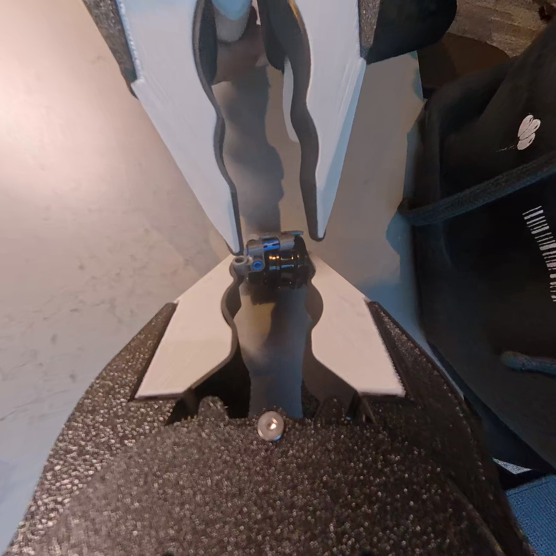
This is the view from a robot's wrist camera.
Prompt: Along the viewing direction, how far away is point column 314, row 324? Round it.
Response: The camera is 16cm from point column 314, row 324.

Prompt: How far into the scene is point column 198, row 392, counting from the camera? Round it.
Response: 6cm.

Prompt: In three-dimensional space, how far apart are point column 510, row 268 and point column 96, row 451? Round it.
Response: Around 19cm, point to point.

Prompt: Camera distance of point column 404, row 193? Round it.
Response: Somewhere near 19cm.

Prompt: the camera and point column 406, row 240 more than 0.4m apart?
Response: No.

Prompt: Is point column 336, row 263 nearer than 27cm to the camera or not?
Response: Yes.

